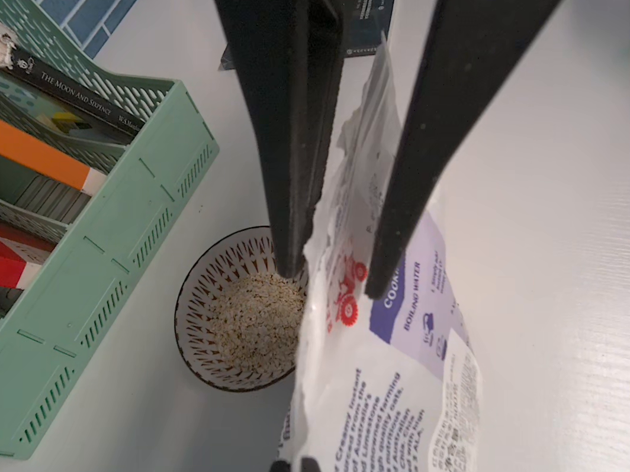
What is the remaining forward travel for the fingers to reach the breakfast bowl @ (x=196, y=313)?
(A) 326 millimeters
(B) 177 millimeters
(B) 177 millimeters

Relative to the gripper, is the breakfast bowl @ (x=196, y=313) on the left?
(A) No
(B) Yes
(B) Yes

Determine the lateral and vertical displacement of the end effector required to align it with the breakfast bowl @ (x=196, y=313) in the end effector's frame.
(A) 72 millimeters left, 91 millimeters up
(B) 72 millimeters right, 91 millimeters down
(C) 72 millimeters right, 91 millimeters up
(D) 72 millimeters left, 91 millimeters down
(D) 72 millimeters left, 91 millimeters down

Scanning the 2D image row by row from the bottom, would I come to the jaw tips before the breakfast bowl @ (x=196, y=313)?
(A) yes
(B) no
(A) yes

